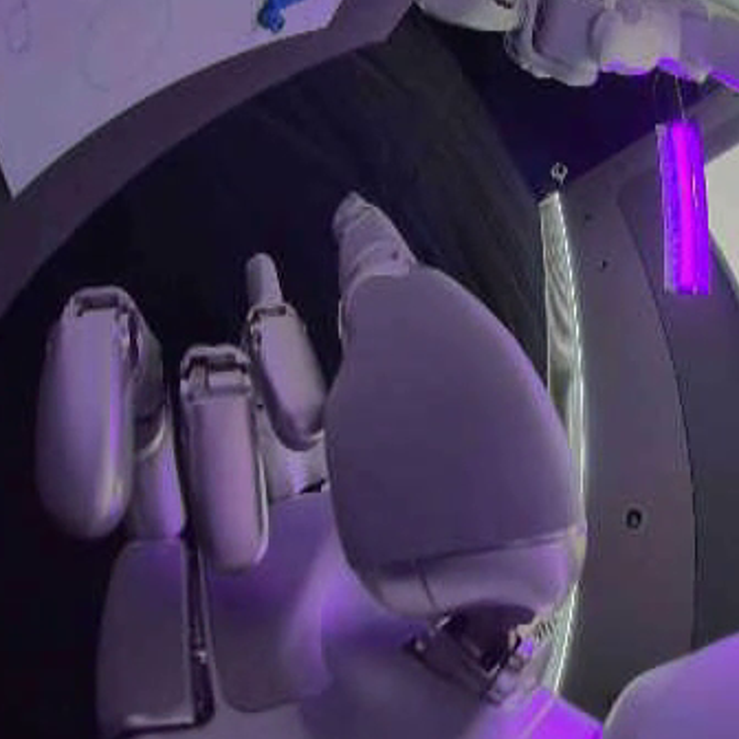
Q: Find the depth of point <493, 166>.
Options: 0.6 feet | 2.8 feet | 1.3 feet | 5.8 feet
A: 5.8 feet
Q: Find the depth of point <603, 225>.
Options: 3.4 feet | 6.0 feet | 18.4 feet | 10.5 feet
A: 6.0 feet
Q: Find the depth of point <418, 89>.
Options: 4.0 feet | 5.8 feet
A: 4.0 feet
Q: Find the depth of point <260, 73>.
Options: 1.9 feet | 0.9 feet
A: 0.9 feet
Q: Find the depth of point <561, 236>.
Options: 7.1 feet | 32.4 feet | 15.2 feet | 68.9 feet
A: 7.1 feet
